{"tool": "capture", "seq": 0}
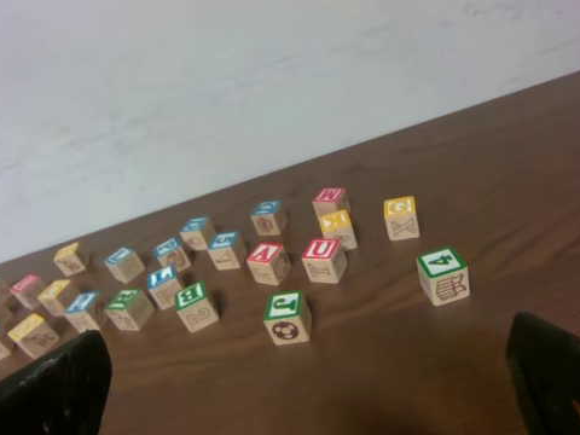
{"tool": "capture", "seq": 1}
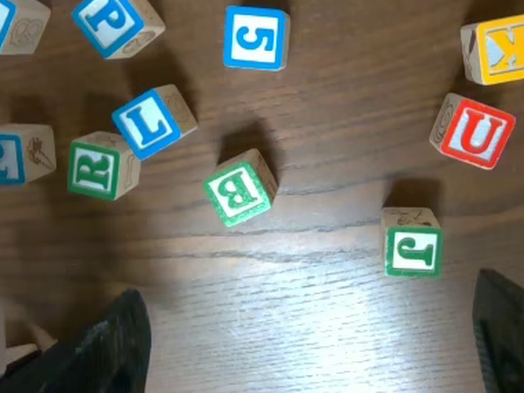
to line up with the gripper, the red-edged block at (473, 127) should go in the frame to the left.
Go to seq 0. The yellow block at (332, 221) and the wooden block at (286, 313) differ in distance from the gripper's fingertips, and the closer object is the wooden block.
